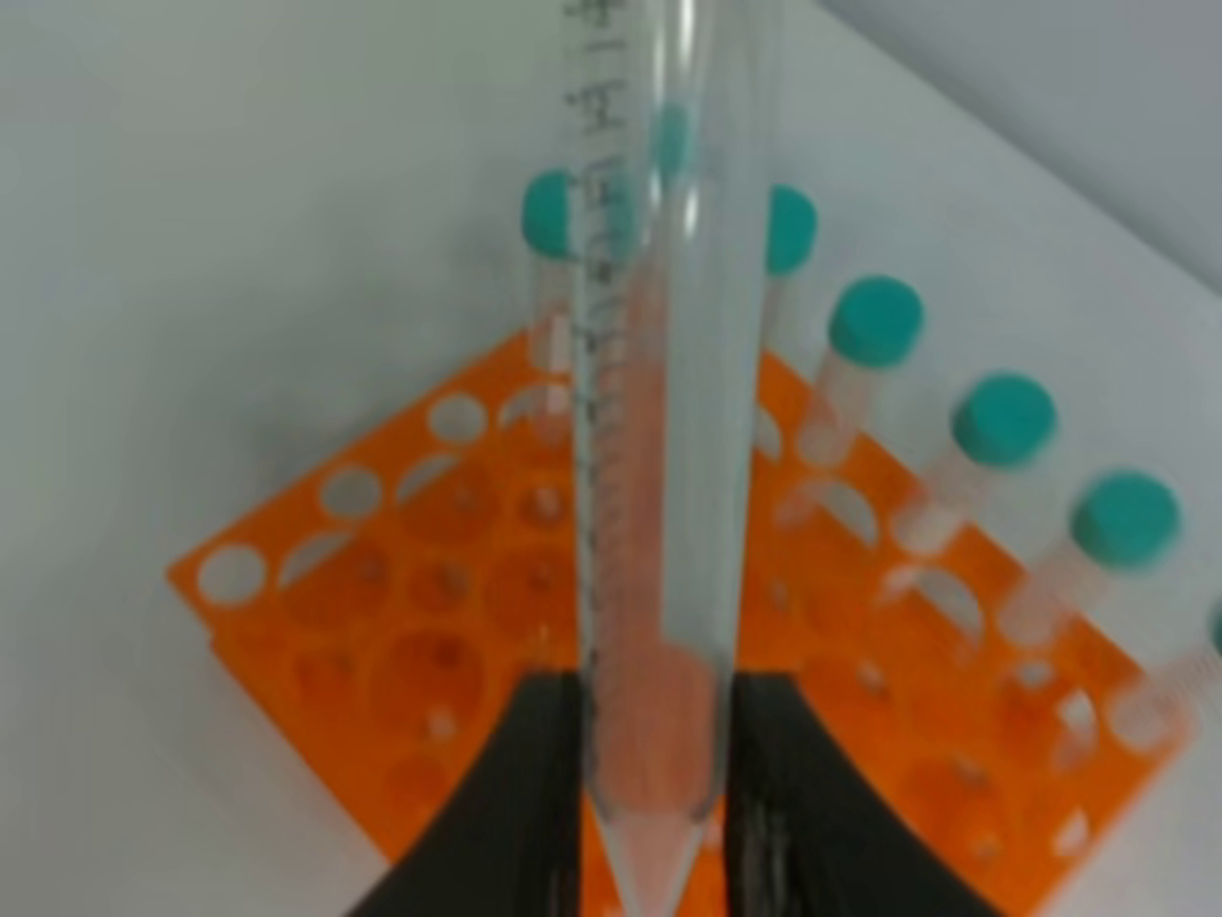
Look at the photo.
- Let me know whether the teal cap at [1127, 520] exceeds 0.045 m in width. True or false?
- false
